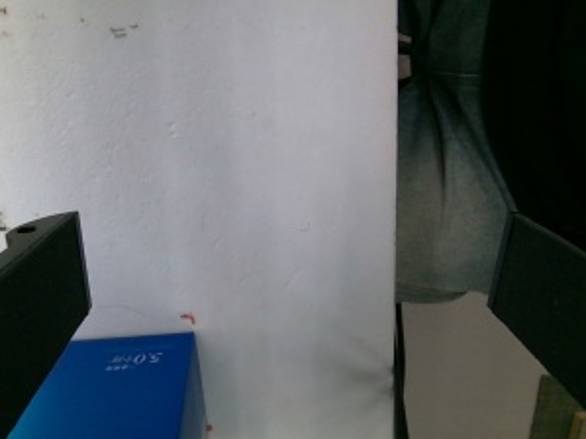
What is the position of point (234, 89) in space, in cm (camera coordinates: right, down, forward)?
(-3.6, -7.9, 25.5)

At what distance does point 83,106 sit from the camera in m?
0.245

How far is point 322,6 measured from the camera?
0.249 m

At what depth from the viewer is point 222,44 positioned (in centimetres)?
24.7

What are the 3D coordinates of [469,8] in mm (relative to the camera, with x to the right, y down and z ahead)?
(142, -171, 357)

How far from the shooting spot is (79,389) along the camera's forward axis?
24.0 centimetres

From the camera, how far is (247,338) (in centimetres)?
30.5

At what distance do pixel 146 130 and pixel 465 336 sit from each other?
101.5 centimetres

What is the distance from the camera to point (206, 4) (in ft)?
0.786

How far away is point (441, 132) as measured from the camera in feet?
1.263

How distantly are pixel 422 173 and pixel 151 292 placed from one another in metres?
0.247

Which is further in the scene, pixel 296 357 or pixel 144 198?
pixel 296 357

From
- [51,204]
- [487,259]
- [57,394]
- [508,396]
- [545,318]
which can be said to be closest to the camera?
[545,318]

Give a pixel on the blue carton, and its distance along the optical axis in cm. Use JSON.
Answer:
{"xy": [120, 394], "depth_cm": 23.5}

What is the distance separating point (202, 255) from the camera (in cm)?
28.3

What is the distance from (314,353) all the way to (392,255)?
0.092 meters

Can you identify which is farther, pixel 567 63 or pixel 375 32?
pixel 567 63

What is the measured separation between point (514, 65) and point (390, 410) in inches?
10.98
